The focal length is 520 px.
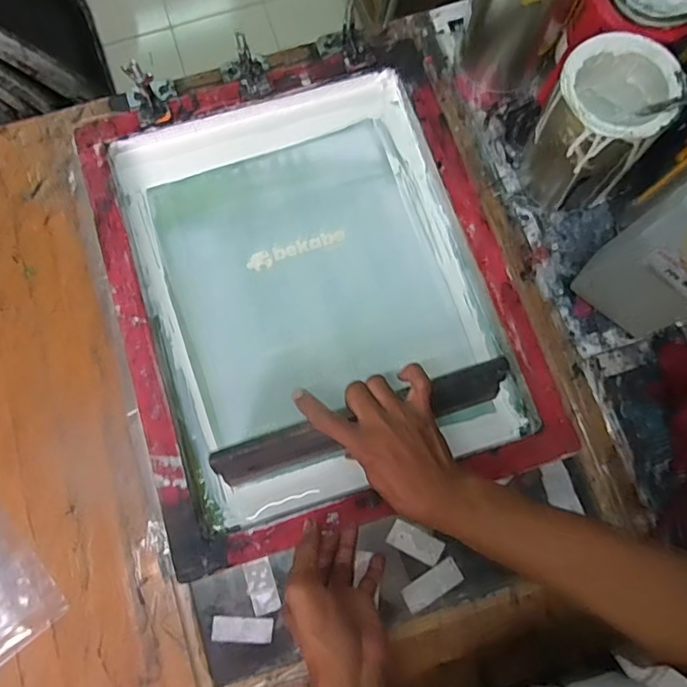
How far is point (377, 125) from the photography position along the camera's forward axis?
0.627 meters

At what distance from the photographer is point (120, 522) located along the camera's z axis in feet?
1.698

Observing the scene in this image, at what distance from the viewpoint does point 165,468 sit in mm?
497

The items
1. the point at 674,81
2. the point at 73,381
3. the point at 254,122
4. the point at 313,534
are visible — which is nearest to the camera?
the point at 313,534

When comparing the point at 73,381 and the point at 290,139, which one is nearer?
the point at 73,381

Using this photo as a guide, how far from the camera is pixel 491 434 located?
1.797 feet

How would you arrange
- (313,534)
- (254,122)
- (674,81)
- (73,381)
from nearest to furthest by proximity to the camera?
(313,534) → (674,81) → (73,381) → (254,122)

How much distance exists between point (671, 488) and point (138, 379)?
55.5 centimetres

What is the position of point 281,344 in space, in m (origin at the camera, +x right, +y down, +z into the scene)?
(-0.068, 0.002, 0.566)

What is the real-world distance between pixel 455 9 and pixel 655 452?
57.0cm

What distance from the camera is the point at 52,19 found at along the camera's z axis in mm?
1492

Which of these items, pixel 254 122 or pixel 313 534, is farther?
pixel 254 122

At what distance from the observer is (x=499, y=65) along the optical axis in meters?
0.624

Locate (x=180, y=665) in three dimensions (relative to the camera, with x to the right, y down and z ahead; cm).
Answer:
(-15.7, 31.1, 48.8)

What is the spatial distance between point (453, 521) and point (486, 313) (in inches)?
9.43

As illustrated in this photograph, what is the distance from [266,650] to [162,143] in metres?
0.555

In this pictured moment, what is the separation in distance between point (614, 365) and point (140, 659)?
0.570m

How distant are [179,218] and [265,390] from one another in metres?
0.225

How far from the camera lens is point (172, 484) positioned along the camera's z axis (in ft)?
1.619

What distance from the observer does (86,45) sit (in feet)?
5.104

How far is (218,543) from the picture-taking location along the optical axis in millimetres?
495

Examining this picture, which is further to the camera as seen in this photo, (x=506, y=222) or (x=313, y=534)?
(x=506, y=222)

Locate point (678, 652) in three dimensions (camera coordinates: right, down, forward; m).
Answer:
(0.218, 0.202, 0.339)
